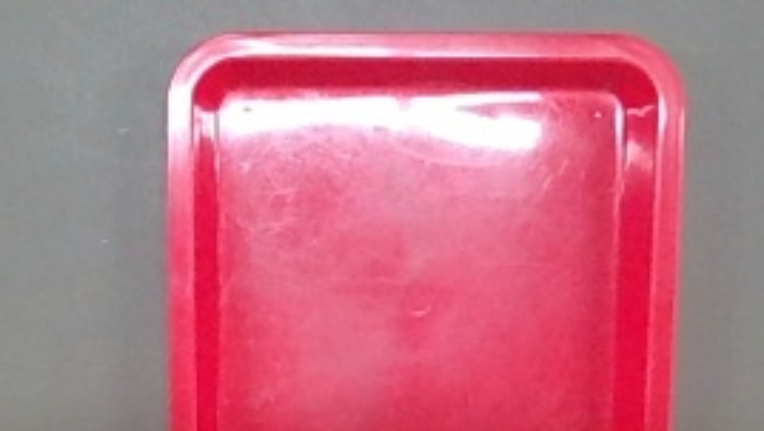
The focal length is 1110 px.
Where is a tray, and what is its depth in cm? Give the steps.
Position in the image: (423, 229)
Edge pixels: (172, 348), (671, 348)
Size in the image = 671 - 172 = 499 px
Physical size ≈ 26.3 cm
Depth = focal length · physical size / size in the image = 1110 · 26.3 / 499 = 58.5 cm
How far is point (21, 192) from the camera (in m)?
0.600
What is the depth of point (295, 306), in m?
0.606
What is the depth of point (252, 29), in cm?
58.6
